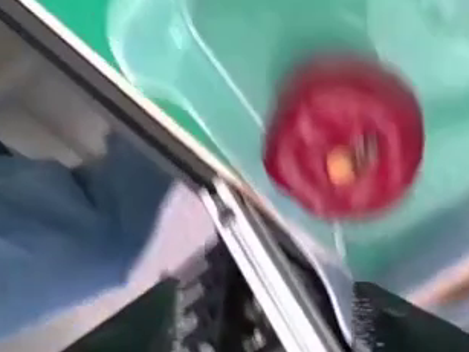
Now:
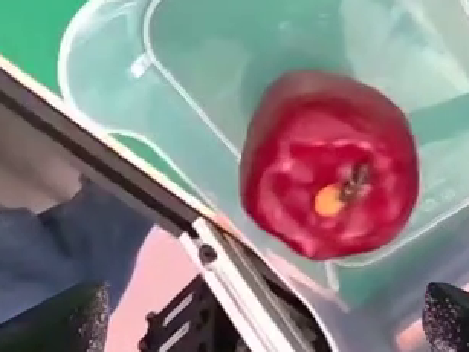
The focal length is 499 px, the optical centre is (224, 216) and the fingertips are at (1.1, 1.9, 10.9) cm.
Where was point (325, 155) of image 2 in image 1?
[340, 128]
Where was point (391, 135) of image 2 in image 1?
[401, 113]
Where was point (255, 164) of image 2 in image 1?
[278, 131]
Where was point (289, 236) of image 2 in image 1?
[303, 199]
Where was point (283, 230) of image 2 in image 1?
[298, 193]
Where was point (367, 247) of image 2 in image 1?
[372, 214]
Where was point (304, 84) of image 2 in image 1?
[328, 63]
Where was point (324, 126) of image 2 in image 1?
[341, 101]
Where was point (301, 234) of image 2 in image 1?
[313, 198]
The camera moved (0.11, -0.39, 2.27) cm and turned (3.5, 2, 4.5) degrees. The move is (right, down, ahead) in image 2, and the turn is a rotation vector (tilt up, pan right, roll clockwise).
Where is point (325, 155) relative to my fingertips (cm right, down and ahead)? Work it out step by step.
Match in image 1: (340, 128)
Lens distortion: small
Corrected for the turn = (340, 128) rotated by (-3.5, -2, -4.5) degrees = (315, 152)
Parallax in x = 315 - 325 = -10 px
Pixels from centre = 315 - 224 = 91 px
Depth = (focal length * move right - pixels from centre * move ahead) / parallax = (499 * 0.11 - 91 * 2.27) / (-10) = (54.89 - 206.57) / (-10) = -151.68 / (-10) = 15.2 cm
Right of the camera = (x - centre x) * depth / focal length = (325 - 224) * 15.2 / 499 = 3.1 cm
Down from the camera = (y - centre y) * depth / focal length = (155 - 216) * 15.2 / 499 = -1.9 cm
Offset = (right, down, depth) - fingertips = (3.1, -1.9, 15.2) - (1.1, 1.9, 10.9) = (2.0, -3.8, 4.3) cm
Between the fingers? no
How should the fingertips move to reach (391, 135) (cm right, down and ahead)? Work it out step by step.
Match in image 1: (401, 113)
Lens distortion: small
Corrected for the turn = (401, 113) rotated by (-3.5, -2, -4.5) degrees = (373, 133)
Parallax in x = 373 - 391 = -18 px
Pixels from centre = 373 - 224 = 149 px
Depth = (focal length * move right - pixels from centre * move ahead) / parallax = (499 * 0.11 - 149 * 2.27) / (-18) = (54.89 - 338.23) / (-18) = -283.34 / (-18) = 15.7 cm
Right of the camera = (x - centre x) * depth / focal length = (391 - 224) * 15.7 / 499 = 5.3 cm
Down from the camera = (y - centre y) * depth / focal length = (135 - 216) * 15.7 / 499 = -2.5 cm
Offset = (right, down, depth) - fingertips = (5.3, -2.5, 15.7) - (1.1, 1.9, 10.9) = (4.2, -4.4, 4.8) cm
Between the fingers? no
